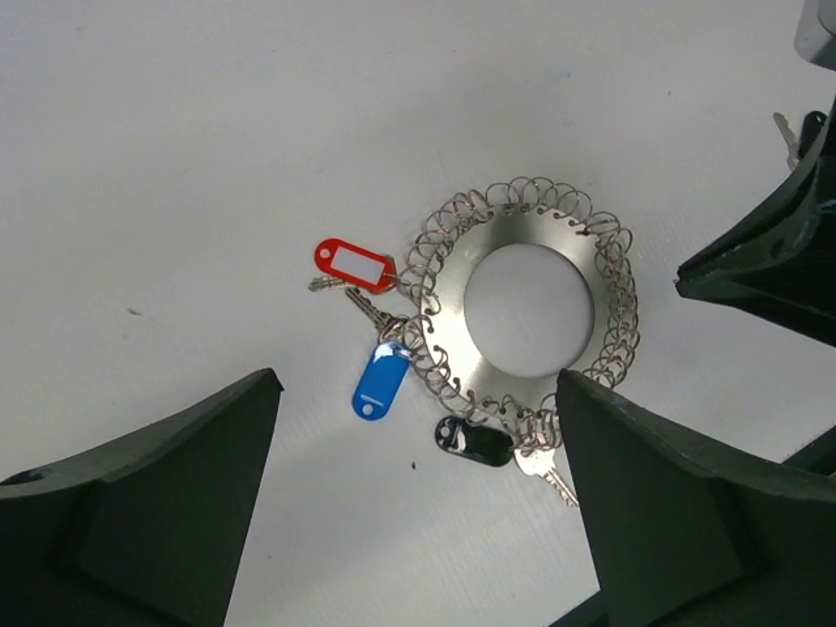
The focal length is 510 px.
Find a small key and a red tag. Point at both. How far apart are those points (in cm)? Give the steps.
Small key: pixel (538, 464), depth ≈ 30.7 cm
Red tag: pixel (367, 268), depth ≈ 30.6 cm
Gap in the image plane ≈ 15.6 cm
Depth gap = 30.7 - 30.6 = 0.1 cm
Distance = √(gap in the image plane² + depth gap²) = √(15.6² + 0.1²) = 15.6 cm
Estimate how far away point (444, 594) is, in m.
0.29
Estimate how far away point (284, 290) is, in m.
0.30
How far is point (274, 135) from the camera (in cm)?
30.8
